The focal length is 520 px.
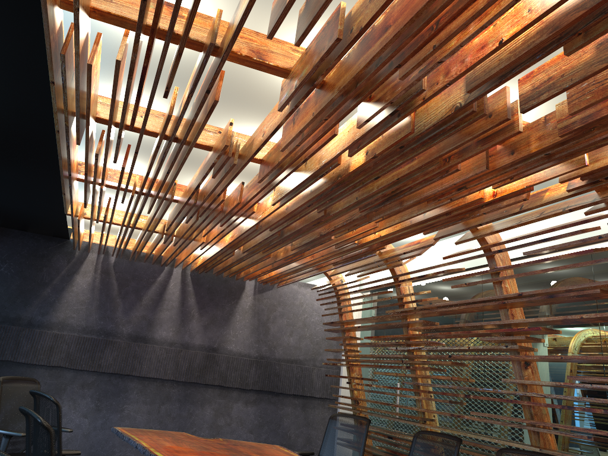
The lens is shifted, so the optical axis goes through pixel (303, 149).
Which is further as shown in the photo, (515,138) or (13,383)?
(13,383)

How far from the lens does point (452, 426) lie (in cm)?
641

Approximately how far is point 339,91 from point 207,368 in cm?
673

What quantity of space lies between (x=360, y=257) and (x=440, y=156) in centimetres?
318

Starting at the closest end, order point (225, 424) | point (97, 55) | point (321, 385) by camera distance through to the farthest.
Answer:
point (97, 55) < point (225, 424) < point (321, 385)

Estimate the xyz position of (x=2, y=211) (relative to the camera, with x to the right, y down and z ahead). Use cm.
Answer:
(-386, 78, 665)

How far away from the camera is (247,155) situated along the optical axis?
3.80m

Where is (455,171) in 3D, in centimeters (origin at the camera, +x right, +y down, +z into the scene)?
(102, 14, 351)

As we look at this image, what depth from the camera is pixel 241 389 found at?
8.20 metres

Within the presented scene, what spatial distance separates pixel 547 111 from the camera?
3.91m

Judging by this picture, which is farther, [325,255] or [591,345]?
[325,255]

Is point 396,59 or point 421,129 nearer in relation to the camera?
point 396,59

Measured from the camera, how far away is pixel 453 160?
3422mm

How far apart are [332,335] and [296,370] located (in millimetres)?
862

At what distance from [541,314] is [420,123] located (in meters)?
3.64

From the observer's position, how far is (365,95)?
2.74 m

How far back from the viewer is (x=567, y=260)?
545cm

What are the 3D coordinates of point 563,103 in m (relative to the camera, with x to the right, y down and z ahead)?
(1.46, -0.26, 2.92)

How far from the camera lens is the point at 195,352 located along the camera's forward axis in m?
8.11

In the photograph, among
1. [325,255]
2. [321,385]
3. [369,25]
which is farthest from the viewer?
[321,385]

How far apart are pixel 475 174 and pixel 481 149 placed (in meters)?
0.37

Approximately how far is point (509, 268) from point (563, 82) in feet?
7.63

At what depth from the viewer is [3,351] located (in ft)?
23.6
